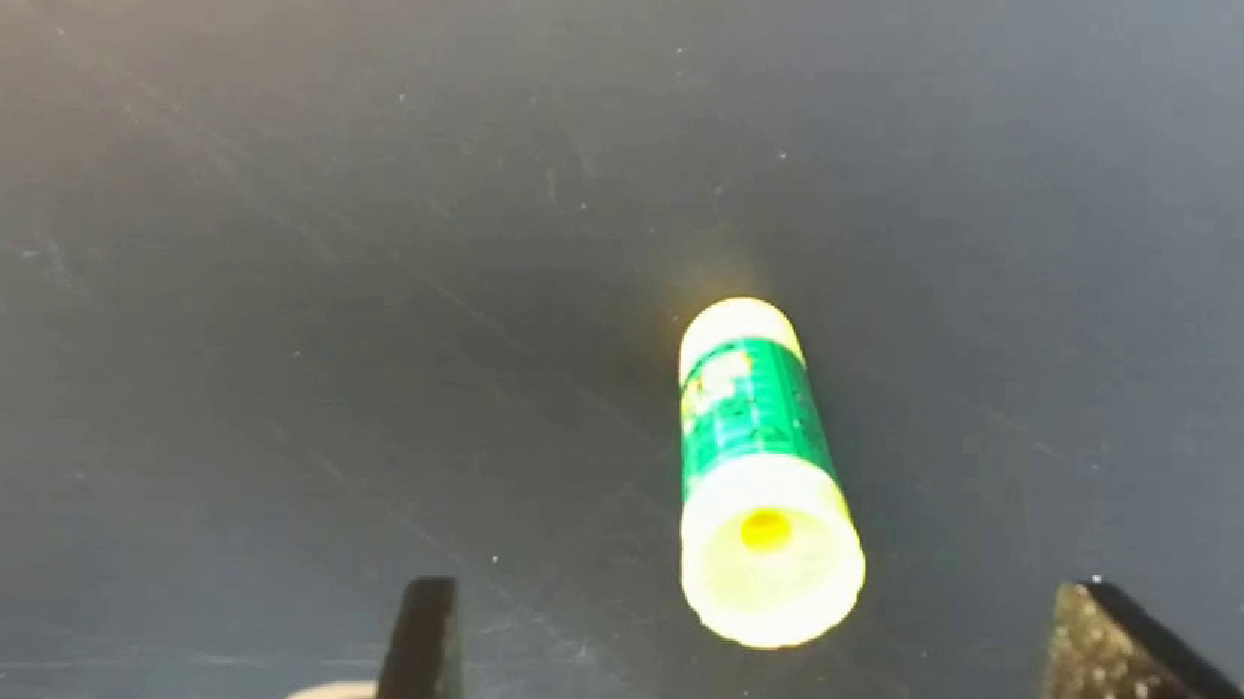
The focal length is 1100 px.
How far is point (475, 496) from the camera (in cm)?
31.7
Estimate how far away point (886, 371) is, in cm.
28.8
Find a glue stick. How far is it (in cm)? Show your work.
Pixel: (753, 407)
Edges: (681, 473), (835, 473)
Size in the image = 835 - 681 = 154 px
Real size ≈ 2.9 cm
Distance = focal length * real size / size in the image = 1100 * 2.9 / 154 = 20.7 cm
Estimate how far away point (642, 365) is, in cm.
29.4
